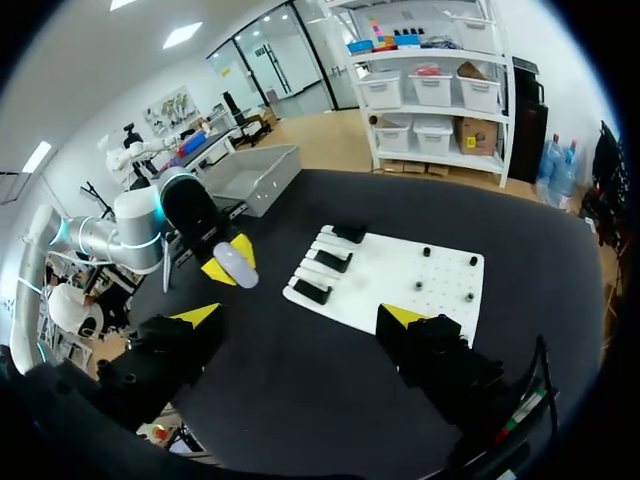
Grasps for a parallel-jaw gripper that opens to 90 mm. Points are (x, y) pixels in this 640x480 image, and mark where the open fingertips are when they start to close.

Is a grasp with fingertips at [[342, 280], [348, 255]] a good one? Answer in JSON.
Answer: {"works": true}

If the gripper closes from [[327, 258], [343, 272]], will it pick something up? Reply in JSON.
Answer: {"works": false, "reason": "too_narrow"}

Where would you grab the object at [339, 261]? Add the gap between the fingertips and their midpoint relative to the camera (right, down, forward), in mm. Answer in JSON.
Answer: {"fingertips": [[329, 275], [340, 254]], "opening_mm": 41, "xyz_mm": [44, 50, 332]}

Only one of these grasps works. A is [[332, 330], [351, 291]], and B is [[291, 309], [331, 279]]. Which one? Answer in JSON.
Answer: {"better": "B", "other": "misses"}

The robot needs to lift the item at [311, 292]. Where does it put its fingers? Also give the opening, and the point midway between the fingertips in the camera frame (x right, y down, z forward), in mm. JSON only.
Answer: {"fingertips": [[308, 307], [322, 284]], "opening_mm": 42, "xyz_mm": [12, 94, 307]}

